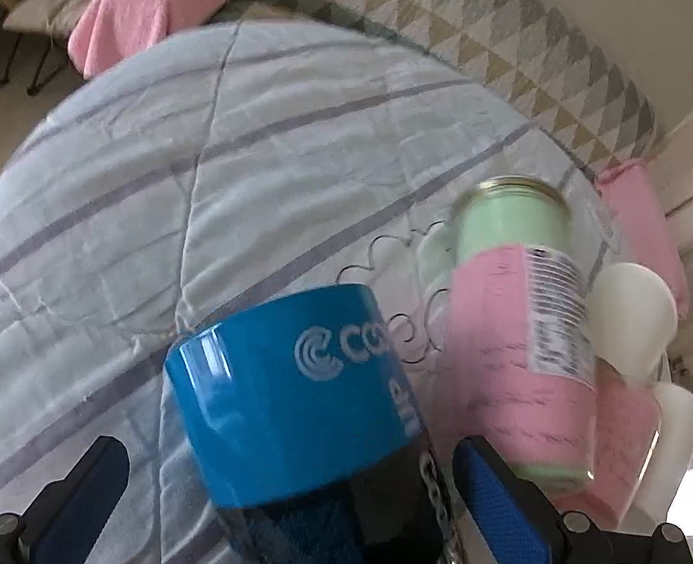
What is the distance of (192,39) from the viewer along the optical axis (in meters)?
0.201

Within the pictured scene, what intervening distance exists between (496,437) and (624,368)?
0.368ft

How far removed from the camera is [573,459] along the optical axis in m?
0.104

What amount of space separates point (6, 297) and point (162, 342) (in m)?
0.065

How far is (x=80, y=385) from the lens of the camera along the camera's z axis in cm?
10.5

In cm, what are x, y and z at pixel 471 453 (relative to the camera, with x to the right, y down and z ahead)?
(3.6, 4.6, 9.9)

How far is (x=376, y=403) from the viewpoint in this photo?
8.6cm

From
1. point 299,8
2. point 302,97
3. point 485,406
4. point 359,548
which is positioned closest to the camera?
point 359,548

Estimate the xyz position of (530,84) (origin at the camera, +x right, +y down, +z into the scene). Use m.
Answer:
(0.617, -0.648, 1.072)

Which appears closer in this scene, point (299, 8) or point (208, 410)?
point (208, 410)

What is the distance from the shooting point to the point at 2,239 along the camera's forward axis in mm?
111

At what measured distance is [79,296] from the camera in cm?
11.6

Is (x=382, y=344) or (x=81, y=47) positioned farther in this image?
(x=81, y=47)

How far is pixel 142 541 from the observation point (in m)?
0.092

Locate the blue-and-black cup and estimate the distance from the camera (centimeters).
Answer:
(317, 468), 7.4 centimeters

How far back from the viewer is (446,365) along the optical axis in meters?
0.144

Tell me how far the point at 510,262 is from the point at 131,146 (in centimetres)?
16.6

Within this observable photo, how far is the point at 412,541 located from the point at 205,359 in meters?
0.063
